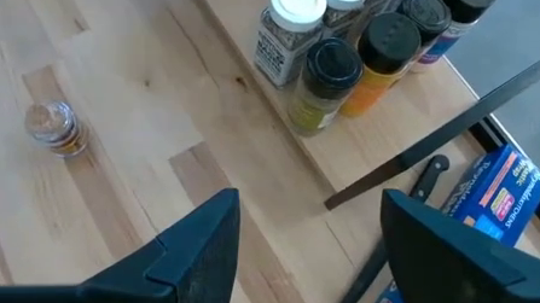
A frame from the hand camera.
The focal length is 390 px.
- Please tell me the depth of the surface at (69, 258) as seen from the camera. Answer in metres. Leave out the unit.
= 0.366
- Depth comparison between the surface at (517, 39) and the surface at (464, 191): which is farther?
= surface at (517, 39)
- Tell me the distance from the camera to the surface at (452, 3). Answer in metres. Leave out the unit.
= 0.326
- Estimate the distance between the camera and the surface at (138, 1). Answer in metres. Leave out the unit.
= 0.457
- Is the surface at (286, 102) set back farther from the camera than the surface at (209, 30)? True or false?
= false
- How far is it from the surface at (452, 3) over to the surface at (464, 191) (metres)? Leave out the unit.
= 0.190
